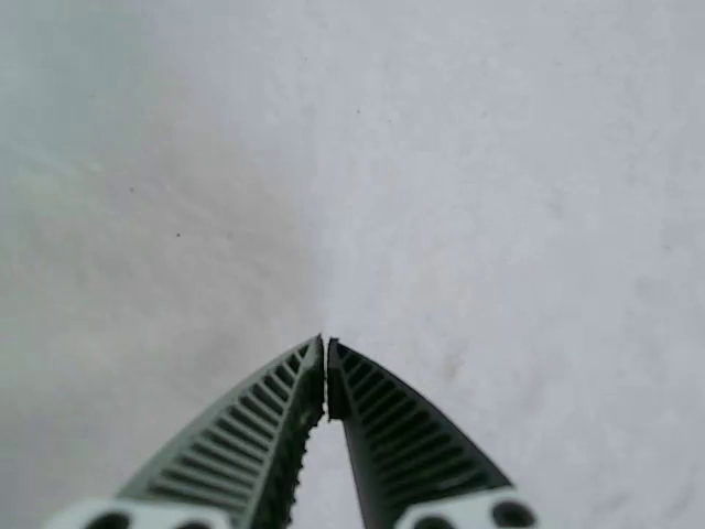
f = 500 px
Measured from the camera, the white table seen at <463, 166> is 0.153 m away.
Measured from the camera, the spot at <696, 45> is 0.158 m away.
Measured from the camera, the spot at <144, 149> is 0.150 m away.
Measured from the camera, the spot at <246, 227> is 0.150 m away.
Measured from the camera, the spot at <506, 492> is 0.081 m away.
